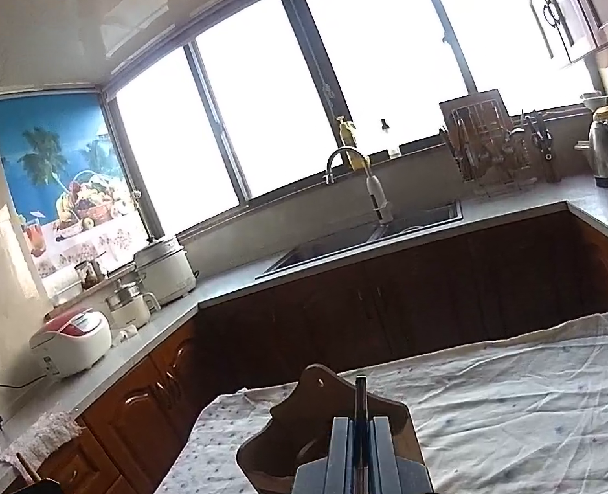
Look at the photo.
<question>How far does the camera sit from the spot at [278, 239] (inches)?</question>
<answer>81.2 in</answer>
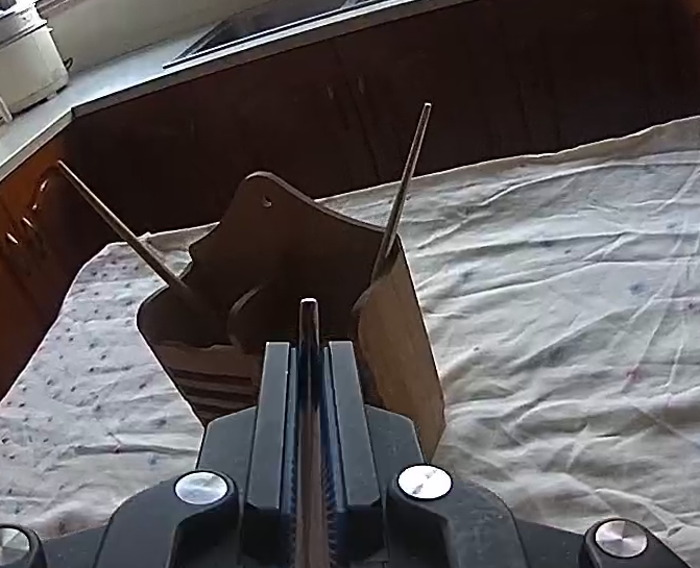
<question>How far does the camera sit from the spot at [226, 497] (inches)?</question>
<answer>3.2 in</answer>
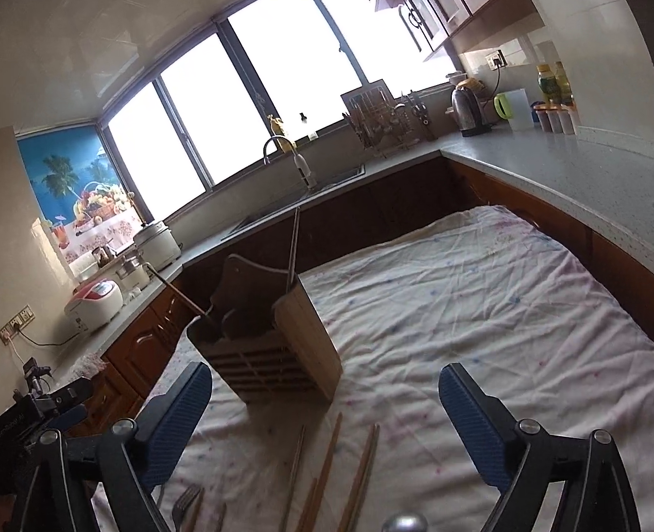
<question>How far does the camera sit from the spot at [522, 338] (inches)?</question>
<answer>10.5 in</answer>
